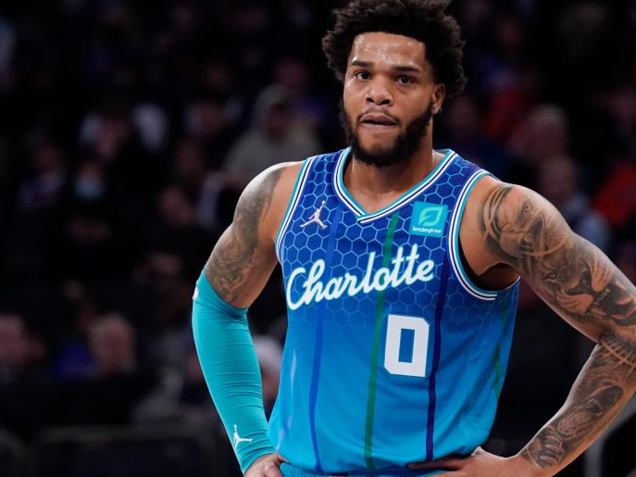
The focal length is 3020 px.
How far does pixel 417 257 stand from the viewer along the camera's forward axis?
26.8 ft

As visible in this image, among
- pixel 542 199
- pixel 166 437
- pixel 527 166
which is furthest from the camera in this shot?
pixel 527 166

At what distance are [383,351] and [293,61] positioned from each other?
20.1 m

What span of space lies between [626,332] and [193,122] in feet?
65.6

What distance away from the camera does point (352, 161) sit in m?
8.82

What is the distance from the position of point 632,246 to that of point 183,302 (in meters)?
3.52

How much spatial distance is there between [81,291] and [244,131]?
5312 mm

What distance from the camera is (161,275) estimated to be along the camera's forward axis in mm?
23398

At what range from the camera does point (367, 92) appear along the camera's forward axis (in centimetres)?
839

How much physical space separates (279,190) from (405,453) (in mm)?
1099

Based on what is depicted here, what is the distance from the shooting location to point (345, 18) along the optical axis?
28.5 ft

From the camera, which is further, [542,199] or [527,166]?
[527,166]

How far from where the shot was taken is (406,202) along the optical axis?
8.39m

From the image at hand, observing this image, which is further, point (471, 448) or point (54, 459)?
point (54, 459)

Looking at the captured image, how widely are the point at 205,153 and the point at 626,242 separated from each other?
676 cm

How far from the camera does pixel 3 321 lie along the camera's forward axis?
72.5 feet

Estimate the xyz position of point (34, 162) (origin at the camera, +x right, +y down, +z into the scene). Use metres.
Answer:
(-2.53, -0.68, 27.02)

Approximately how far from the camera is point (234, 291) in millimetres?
9248

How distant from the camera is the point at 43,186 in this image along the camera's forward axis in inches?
1040

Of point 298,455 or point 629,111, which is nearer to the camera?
point 298,455

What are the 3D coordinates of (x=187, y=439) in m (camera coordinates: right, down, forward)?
(-0.83, 1.27, 19.11)

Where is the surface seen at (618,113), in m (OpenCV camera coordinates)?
(2.51, -1.04, 25.19)

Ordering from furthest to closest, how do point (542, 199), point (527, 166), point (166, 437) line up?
point (527, 166) > point (166, 437) > point (542, 199)
